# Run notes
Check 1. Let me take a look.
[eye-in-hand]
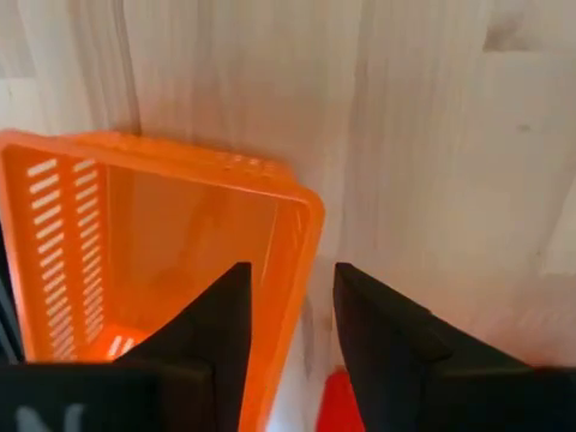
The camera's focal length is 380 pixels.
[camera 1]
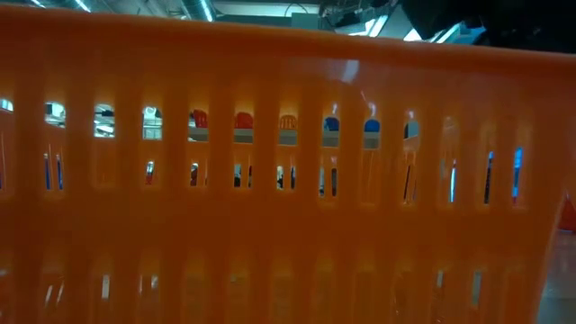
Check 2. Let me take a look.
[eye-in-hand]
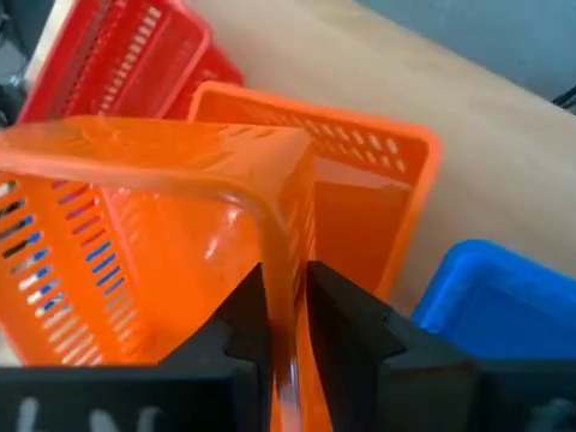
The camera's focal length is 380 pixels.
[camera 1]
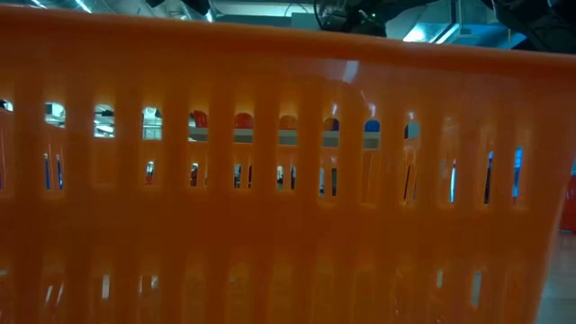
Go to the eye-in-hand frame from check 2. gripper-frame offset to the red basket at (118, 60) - left: 0.109 m; up: 0.063 m; forward: 0.203 m
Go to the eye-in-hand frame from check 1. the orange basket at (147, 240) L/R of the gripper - left
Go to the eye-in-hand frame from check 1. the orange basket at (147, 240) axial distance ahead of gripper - 0.096 m
